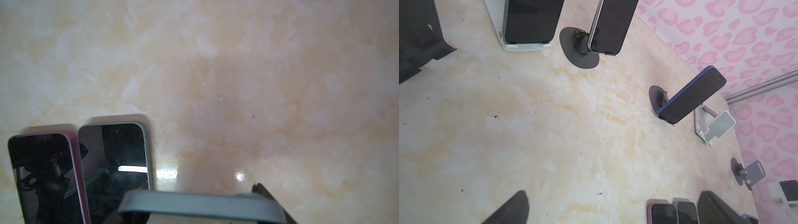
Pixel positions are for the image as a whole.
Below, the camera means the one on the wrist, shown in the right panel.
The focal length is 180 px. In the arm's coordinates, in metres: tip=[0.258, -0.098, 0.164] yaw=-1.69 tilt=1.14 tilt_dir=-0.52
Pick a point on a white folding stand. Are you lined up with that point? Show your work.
White folding stand: at (489, 6)
Going straight down, the gripper lands at: (516, 207)
Offset right in the image ≈ -0.092 m
Offset up in the image ≈ 0.226 m
Image right, in the arm's axes = (cos(yaw), sin(yaw)) = (cos(-1.69), sin(-1.69)) = (-0.119, -0.993)
Image up, in the arm's axes = (-sin(yaw), cos(yaw)) = (0.993, -0.119)
Move = offset right * image right + offset up * image up = -0.092 * (-0.119, -0.993) + 0.226 * (0.993, -0.119) = (0.235, 0.064) m
New position = tip + move = (0.258, -0.098) + (0.235, 0.064) = (0.493, -0.034) m
Length of the move = sqrt(0.235^2 + 0.064^2) = 0.244 m
Lined up (within 0.02 m)? 0.244 >= 0.02, so no
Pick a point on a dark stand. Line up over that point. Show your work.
Dark stand: at (658, 97)
Going straight down, the gripper lands at: (516, 207)
Offset right in the image ≈ 0.278 m
Offset up in the image ≈ 0.227 m
Image right, in the arm's axes = (cos(yaw), sin(yaw)) = (cos(-1.69), sin(-1.69)) = (-0.119, -0.993)
Image up, in the arm's axes = (-sin(yaw), cos(yaw)) = (0.993, -0.119)
Move = offset right * image right + offset up * image up = 0.278 * (-0.119, -0.993) + 0.227 * (0.993, -0.119) = (0.192, -0.303) m
New position = tip + move = (0.258, -0.098) + (0.192, -0.303) = (0.450, -0.401) m
Length of the move = sqrt(0.192^2 + (-0.303)^2) = 0.359 m
Lined up before the move (within 0.02 m)? 0.359 >= 0.02, so no
